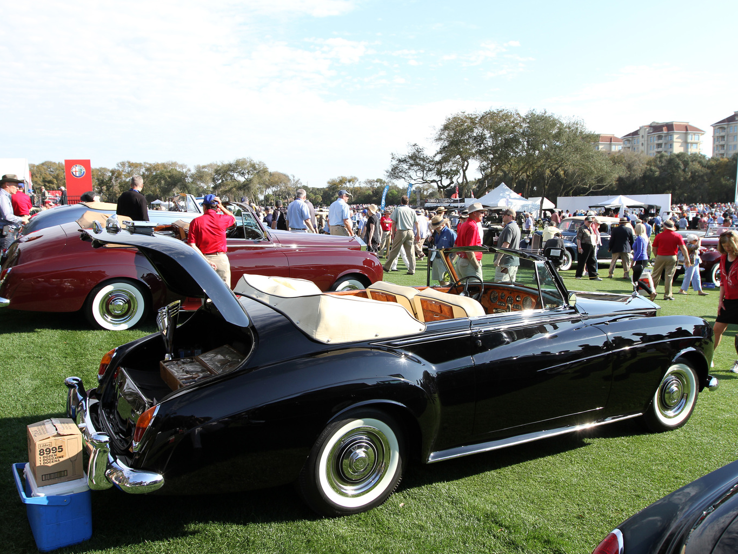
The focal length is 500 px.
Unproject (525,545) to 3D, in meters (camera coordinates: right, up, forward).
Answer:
(0.81, -1.38, 2.59)

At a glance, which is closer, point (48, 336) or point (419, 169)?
point (48, 336)

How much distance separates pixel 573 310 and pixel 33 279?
18.6ft

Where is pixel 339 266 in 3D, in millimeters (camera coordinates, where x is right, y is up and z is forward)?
(-447, 151, 7564)

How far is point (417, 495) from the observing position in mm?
3033

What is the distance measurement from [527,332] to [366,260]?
15.2 ft

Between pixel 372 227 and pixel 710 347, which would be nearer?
pixel 710 347

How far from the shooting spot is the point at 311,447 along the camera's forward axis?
2.58 meters

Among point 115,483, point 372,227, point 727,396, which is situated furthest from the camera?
point 372,227

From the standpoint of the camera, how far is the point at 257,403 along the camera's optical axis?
2460 millimetres

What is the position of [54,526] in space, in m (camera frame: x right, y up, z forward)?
(-1.51, -1.20, 2.41)

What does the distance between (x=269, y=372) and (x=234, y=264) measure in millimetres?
4821

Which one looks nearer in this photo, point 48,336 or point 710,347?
point 710,347

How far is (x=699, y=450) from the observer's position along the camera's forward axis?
3692mm

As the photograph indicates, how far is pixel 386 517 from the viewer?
280 centimetres

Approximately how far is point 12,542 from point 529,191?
203 feet

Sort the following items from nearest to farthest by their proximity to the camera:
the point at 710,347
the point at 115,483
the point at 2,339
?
1. the point at 115,483
2. the point at 710,347
3. the point at 2,339

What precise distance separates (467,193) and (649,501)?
5473cm

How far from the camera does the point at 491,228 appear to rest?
1731 centimetres

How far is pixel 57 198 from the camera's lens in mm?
30403

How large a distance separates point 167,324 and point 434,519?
214 cm

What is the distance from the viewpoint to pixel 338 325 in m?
2.89

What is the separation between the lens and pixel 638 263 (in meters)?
11.0
